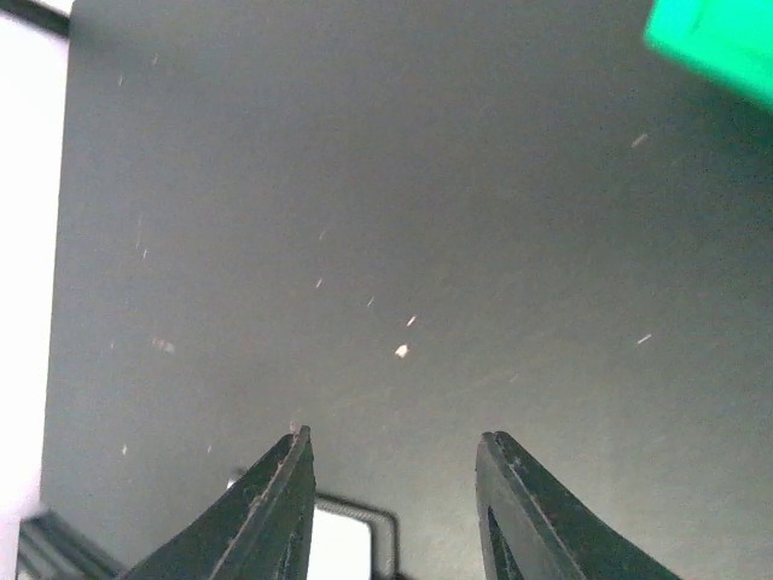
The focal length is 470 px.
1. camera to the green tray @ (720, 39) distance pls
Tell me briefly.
I'd say 152 millimetres.
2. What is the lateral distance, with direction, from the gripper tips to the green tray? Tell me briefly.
Just about 105 millimetres to the right.
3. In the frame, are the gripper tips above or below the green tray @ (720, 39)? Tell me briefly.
In the frame, the gripper tips are below the green tray @ (720, 39).
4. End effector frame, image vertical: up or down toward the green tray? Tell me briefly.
Direction: up.
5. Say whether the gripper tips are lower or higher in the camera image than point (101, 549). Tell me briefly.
In the camera image, the gripper tips appear higher than point (101, 549).
